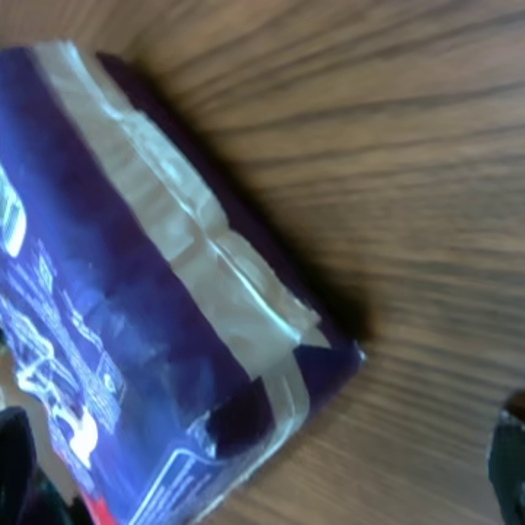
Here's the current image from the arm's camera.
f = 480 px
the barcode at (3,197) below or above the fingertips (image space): above
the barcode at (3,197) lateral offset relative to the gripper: 0.068 metres left
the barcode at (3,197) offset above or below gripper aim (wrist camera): 0.034 metres up
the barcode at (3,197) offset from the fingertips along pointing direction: 0.048 metres
